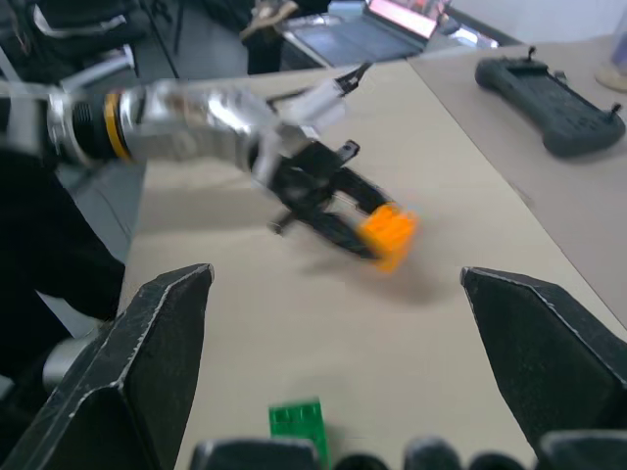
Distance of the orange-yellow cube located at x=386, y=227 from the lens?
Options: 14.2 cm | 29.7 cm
29.7 cm
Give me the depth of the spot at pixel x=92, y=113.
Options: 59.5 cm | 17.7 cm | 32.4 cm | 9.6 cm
32.4 cm
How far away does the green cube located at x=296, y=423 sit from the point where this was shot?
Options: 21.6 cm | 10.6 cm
21.6 cm
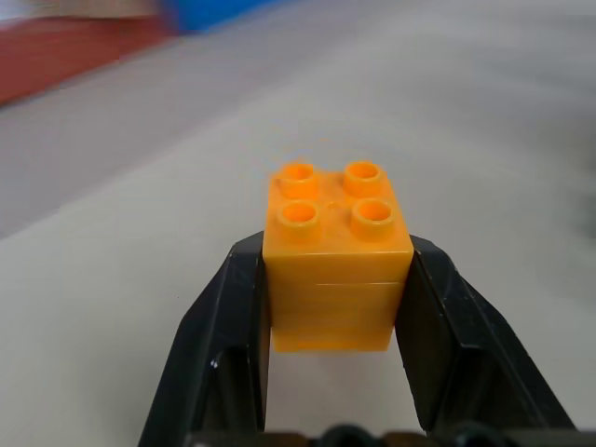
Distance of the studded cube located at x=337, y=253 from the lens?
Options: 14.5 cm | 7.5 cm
7.5 cm
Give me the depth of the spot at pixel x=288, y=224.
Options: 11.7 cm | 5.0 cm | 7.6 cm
7.6 cm
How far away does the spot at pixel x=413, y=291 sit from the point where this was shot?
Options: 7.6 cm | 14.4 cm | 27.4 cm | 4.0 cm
7.6 cm
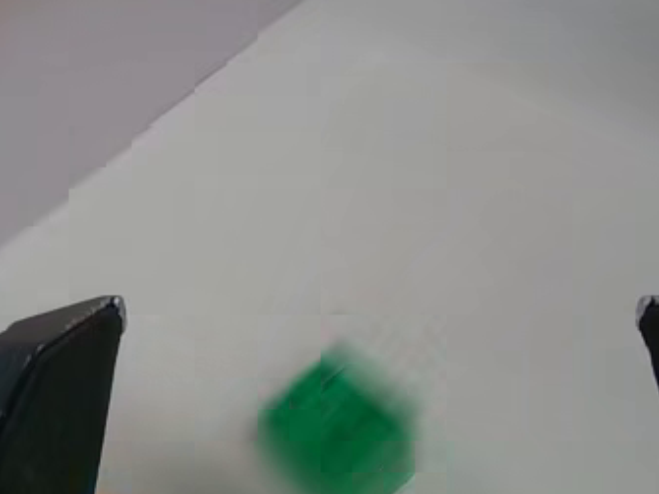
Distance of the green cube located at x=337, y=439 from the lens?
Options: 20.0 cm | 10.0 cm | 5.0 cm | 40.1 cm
20.0 cm
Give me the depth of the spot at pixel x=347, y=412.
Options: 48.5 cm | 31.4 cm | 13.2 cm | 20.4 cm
20.4 cm
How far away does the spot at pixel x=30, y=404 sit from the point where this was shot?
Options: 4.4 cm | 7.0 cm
7.0 cm
